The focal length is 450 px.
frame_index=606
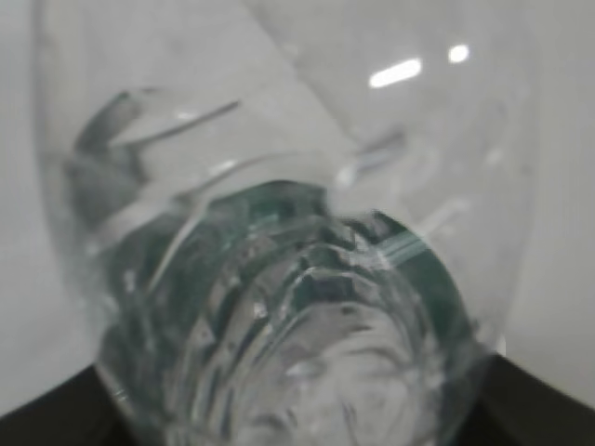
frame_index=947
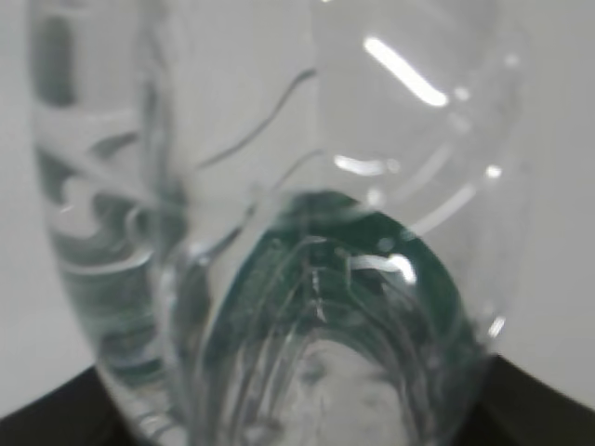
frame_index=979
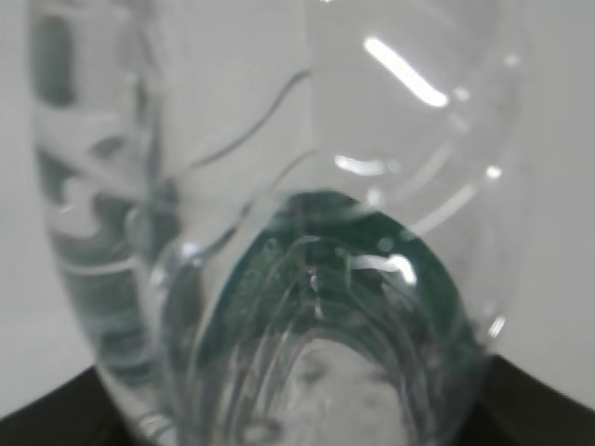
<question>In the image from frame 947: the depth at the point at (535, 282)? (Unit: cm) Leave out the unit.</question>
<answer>34.0</answer>
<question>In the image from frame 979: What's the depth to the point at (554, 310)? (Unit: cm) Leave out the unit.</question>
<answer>33.6</answer>
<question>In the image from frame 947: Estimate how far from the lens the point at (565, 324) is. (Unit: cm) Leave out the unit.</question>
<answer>33.6</answer>
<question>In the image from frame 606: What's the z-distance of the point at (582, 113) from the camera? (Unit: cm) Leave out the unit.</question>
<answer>42.1</answer>
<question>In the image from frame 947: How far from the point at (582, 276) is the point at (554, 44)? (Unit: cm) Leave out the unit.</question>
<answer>17.6</answer>
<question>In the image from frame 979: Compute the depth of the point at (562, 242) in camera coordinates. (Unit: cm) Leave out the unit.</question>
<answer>34.0</answer>
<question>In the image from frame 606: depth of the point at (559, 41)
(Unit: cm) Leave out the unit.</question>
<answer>40.5</answer>
